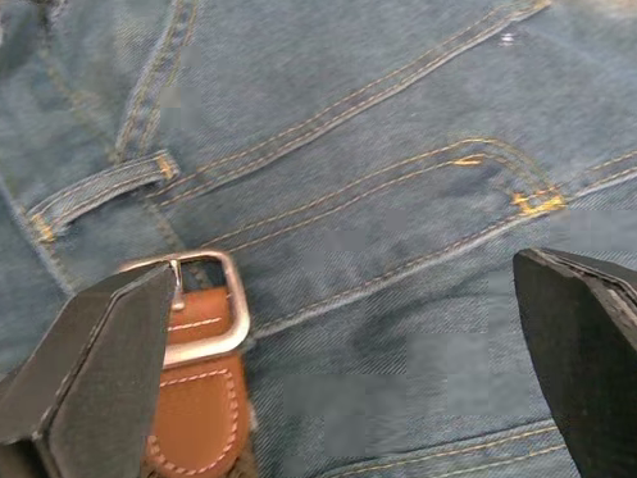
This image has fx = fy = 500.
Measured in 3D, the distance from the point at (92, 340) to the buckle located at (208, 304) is 8.0 cm.
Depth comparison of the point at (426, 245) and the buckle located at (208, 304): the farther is the point at (426, 245).
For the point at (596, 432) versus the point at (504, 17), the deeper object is the point at (504, 17).
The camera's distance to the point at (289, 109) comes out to 20.3 cm.
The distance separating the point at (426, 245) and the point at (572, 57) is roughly 11.1 cm.
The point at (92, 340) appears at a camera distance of 6.8 cm.
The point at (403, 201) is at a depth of 18.5 cm.
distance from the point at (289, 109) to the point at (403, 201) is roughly 6.1 cm
